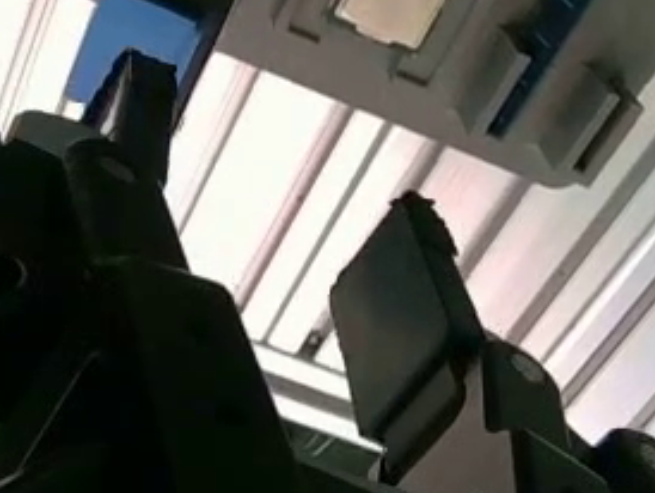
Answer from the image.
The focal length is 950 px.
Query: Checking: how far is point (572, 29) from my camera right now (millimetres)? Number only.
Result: 323
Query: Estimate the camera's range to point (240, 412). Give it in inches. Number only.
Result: 3.2
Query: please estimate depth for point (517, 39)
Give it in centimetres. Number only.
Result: 34.2
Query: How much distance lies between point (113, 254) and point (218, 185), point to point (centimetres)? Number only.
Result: 29.1
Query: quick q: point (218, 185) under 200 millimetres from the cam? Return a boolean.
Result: false
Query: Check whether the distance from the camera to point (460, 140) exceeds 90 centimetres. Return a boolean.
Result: false
